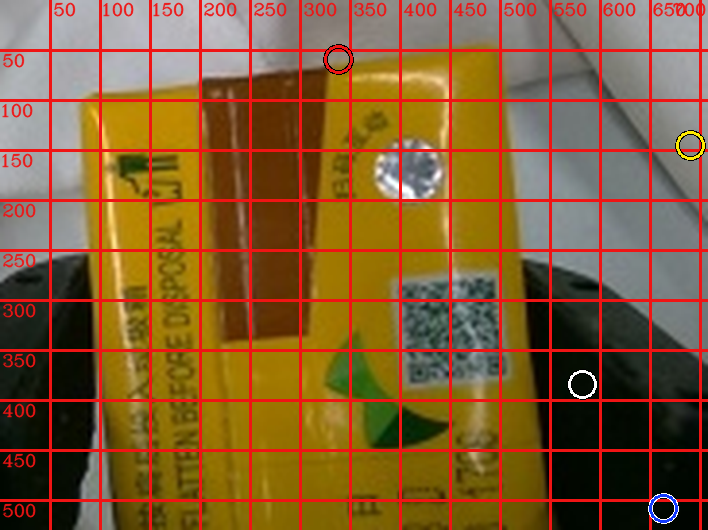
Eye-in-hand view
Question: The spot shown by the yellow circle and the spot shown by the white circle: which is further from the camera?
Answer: The spot shown by the yellow circle

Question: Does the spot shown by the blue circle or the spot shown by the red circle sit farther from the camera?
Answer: The spot shown by the red circle

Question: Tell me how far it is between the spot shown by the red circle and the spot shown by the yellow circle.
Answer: About 7.4 centimeters

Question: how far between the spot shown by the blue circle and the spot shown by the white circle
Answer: About 1.3 centimeters

